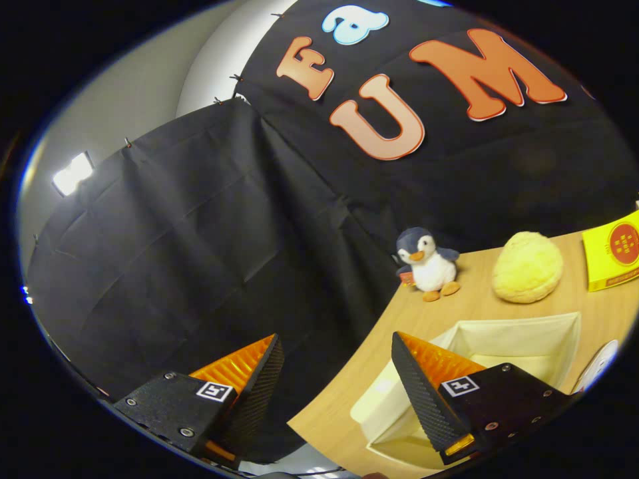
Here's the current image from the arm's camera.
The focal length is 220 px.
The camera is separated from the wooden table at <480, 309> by 37.7 centimetres.
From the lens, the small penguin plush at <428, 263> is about 48.2 centimetres away.
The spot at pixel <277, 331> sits 77.8 centimetres from the camera.
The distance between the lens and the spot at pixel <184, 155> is 72.6 centimetres.
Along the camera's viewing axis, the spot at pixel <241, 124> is 86.5 centimetres out.
